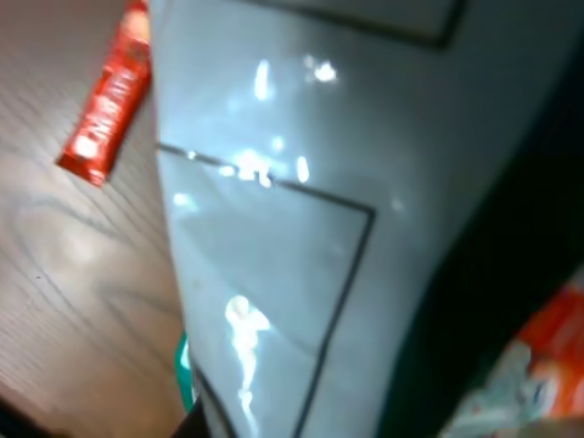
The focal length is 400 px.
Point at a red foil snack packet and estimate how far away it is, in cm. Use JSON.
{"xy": [89, 156], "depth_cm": 26.8}
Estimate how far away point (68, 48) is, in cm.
24.5
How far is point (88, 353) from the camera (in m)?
0.33
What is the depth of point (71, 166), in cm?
27.1
